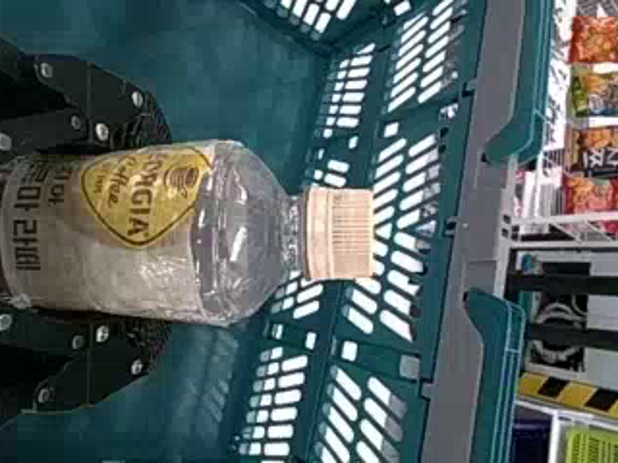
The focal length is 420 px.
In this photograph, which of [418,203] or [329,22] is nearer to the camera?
[418,203]

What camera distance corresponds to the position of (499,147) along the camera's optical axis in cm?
23.7

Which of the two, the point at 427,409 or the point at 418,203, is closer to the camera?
the point at 427,409

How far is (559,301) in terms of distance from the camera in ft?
5.778

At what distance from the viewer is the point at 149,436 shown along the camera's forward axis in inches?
13.44

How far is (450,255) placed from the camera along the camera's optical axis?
0.246 meters

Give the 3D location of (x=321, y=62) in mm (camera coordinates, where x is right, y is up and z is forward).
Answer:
(14, 181, 447)

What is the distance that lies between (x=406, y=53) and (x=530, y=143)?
15.4 cm

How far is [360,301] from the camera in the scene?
298mm

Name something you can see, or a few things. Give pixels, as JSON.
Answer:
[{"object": "bottle", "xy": [151, 232]}]

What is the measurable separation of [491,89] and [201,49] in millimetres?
256

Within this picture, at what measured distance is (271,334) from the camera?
38.1 cm

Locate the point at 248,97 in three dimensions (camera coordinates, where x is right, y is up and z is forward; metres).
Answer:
(-0.058, 0.128, 0.403)

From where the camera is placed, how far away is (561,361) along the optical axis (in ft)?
5.745

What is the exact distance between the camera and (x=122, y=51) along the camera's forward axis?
34.3 cm

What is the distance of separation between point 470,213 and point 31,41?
328mm

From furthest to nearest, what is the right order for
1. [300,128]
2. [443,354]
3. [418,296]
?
[300,128] → [418,296] → [443,354]

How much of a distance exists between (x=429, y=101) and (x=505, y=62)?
0.188 ft
